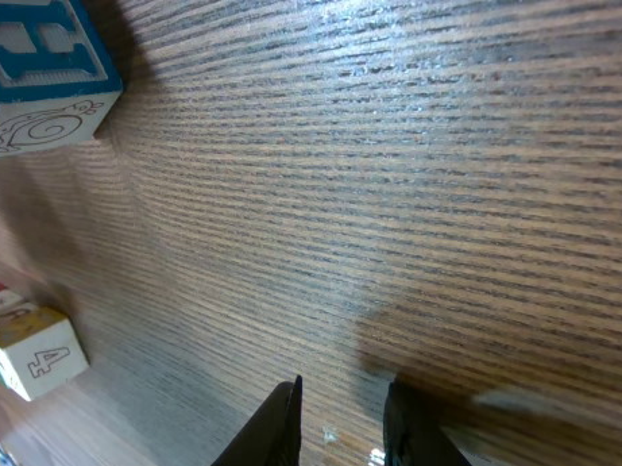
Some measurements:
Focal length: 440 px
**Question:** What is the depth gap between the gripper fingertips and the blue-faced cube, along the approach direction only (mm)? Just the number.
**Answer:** 29

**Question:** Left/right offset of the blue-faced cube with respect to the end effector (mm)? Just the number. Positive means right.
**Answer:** -71

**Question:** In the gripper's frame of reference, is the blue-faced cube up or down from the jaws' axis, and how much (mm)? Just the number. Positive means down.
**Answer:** -65

